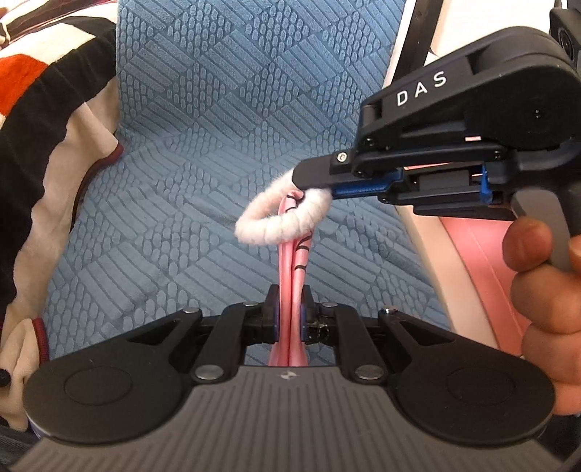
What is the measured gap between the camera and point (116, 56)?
9.17 inches

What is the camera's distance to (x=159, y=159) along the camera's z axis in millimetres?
287

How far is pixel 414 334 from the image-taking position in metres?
0.079

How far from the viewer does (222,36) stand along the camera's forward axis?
0.839 feet

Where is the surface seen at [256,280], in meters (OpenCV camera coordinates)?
(-0.029, 0.047, 0.216)

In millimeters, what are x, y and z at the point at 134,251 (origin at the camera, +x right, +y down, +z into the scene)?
(-135, 25, 206)

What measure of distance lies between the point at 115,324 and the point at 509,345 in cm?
35.0

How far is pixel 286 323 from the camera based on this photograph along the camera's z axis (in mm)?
113

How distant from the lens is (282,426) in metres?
0.041

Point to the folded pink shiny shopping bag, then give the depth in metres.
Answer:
[291, 261], 0.130 metres

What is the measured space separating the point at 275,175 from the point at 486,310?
0.285 metres

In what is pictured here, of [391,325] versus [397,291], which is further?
[397,291]

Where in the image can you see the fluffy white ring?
[269, 225]

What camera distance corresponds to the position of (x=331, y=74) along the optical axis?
1.014 feet

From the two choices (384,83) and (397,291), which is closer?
(397,291)

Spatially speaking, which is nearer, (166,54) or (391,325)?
(391,325)

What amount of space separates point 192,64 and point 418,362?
344mm

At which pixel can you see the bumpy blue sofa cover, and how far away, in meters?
(203, 109), 0.317 meters

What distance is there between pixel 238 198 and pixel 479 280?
0.915 feet

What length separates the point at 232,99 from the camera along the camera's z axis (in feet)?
1.031
